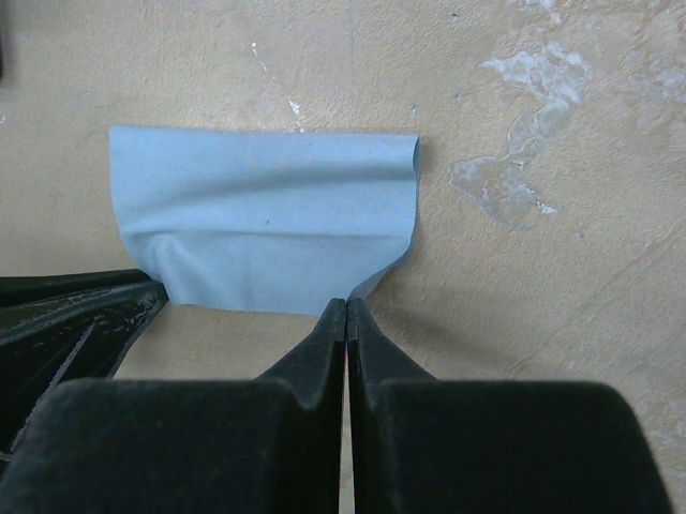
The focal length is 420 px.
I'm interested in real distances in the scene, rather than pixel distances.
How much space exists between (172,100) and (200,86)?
15mm

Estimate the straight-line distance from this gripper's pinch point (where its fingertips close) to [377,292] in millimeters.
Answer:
24

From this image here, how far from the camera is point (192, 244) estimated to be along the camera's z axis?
0.615 ft

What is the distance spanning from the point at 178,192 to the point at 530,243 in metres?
0.143

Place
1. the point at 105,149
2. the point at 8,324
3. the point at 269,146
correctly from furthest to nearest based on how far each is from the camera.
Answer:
the point at 105,149 > the point at 269,146 > the point at 8,324

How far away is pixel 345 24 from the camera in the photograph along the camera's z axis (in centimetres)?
14.9

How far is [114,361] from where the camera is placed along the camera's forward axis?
17.4cm

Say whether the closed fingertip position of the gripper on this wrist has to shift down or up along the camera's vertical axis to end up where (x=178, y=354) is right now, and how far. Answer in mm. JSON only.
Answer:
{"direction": "down", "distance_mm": 30}

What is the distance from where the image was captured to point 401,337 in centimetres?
17.2

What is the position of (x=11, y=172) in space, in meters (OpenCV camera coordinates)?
(-0.172, -0.045, 0.210)

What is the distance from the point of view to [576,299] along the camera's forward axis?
149 millimetres

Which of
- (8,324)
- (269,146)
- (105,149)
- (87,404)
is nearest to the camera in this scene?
(87,404)

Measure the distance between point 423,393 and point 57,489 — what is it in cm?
2.8

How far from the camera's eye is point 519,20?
0.439 ft

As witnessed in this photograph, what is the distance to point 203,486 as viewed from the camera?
3.0 centimetres

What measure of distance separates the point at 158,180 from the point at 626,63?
0.179m

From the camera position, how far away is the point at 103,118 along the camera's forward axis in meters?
0.187

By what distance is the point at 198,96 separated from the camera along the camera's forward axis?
0.171 m

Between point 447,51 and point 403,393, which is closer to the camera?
point 403,393

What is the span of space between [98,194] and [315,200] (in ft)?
0.365

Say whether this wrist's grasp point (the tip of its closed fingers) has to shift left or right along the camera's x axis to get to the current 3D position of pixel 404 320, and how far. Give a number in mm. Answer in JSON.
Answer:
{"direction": "right", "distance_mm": 23}

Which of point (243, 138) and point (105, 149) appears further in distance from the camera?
point (105, 149)

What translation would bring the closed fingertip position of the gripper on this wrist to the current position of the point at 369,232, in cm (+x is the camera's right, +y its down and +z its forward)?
(0.9, -2.7, 1.3)

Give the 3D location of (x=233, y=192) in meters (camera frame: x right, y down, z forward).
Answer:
(-0.048, -0.029, 0.174)

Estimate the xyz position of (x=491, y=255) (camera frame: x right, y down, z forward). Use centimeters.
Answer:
(5.2, -0.3, 15.4)

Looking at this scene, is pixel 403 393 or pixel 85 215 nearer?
pixel 403 393

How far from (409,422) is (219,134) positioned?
163 millimetres
